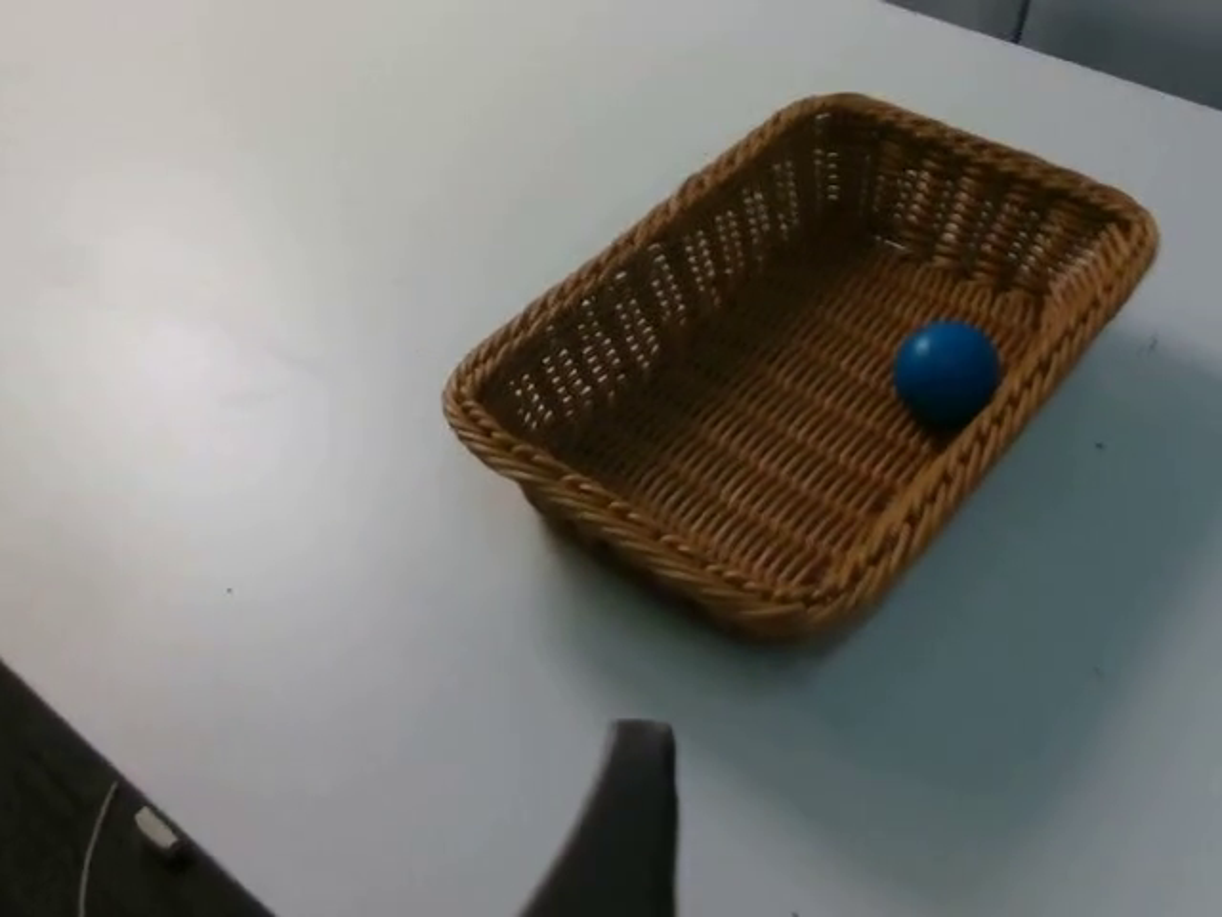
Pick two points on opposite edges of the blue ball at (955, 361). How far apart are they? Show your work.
Physical size ≈ 4.2 cm
Endpoints: (909, 408), (982, 335)
Apparent size = sqrt((982 - 909)^2 + (408 - 335)^2) = 103 px
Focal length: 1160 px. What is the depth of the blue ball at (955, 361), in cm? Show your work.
Distance = focal length * physical size / apparent size = 1160 * 4.2 / 103 = 47.3 cm
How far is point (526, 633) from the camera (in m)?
0.455
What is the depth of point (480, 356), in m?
0.474
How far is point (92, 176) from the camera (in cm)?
65.6
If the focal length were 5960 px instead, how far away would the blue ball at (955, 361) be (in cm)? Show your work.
Distance = focal length * physical size / apparent size = 5960 * 4.2 / 103 = 243.0 cm
